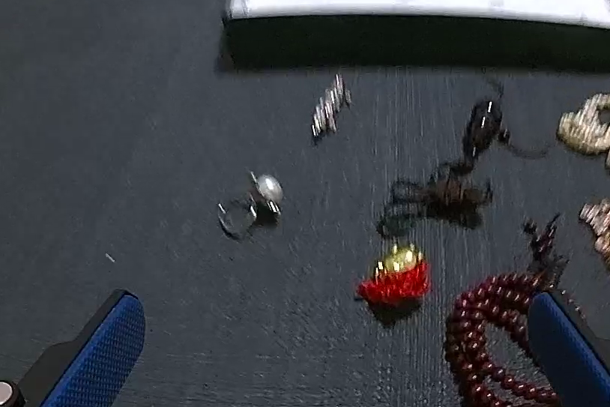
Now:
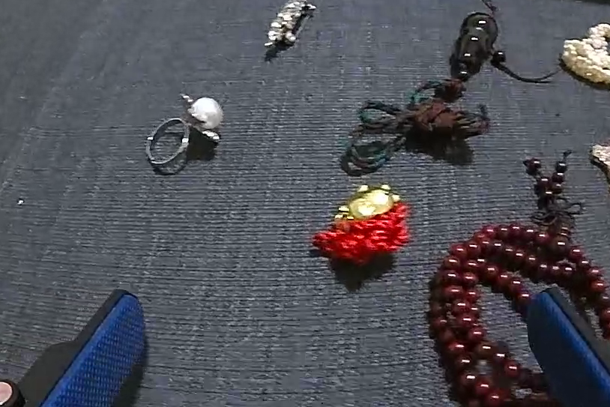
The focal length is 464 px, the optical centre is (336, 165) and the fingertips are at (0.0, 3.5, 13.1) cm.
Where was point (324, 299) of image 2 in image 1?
[366, 333]
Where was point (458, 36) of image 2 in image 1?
[470, 120]
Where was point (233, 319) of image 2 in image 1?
[296, 350]
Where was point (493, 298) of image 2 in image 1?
[496, 331]
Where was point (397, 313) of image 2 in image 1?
[422, 343]
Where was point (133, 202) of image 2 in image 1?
[210, 259]
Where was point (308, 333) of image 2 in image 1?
[354, 359]
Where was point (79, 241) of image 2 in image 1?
[166, 291]
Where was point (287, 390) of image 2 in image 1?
[339, 402]
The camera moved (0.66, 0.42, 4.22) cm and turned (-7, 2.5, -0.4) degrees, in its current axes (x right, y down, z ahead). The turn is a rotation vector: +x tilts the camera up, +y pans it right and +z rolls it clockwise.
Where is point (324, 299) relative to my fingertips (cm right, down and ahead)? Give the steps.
In image 1: (366, 333)
Lens distortion: too large to triangulate
Depth ≈ 12.6 cm
Right of the camera ≈ -0.3 cm
Down from the camera ≈ 3.8 cm
From the fingertips = (right, down, depth) - fingertips = (-0.3, 3.8, 12.6) - (0.0, 3.5, 13.1) = (-0.3, 0.3, -0.5) cm
If I closed now, would that point be between the fingertips? yes
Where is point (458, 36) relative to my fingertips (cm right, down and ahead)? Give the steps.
In image 1: (470, 120)
Lens distortion: too large to triangulate
Depth ≈ 18.2 cm
Right of the camera ≈ 5.1 cm
Down from the camera ≈ -5.3 cm
From the fingertips = (right, down, depth) - fingertips = (5.1, -5.3, 18.2) - (0.0, 3.5, 13.1) = (5.1, -8.8, 5.1) cm
If I closed now, would that point be between the fingertips? no
